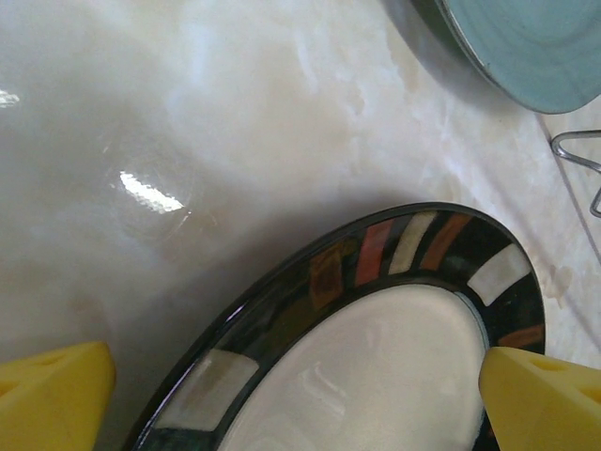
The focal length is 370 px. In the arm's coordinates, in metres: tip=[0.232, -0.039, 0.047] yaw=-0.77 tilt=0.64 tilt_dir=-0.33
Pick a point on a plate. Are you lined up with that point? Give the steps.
Plate: pixel (351, 349)
Going straight down, the gripper lands at: (266, 338)
Error right in the picture ≈ 0.044 m
Error up in the picture ≈ -0.022 m
Picture right, in the arm's axes = (cos(yaw), sin(yaw)) = (cos(-0.77), sin(-0.77)) = (0.718, -0.696)
Picture up, in the arm's axes = (-sin(yaw), cos(yaw)) = (0.696, 0.718)
Move = error right · picture right + error up · picture up = 0.044 · (0.718, -0.696) + (-0.022) · (0.696, 0.718) = (0.016, -0.046) m
New position = tip + move = (0.232, -0.039) + (0.016, -0.046) = (0.248, -0.085) m
Distance to move = √(0.016² + (-0.046)²) = 0.049 m
Lined up (within 0.02 m)? 0.049 ≥ 0.02, so no
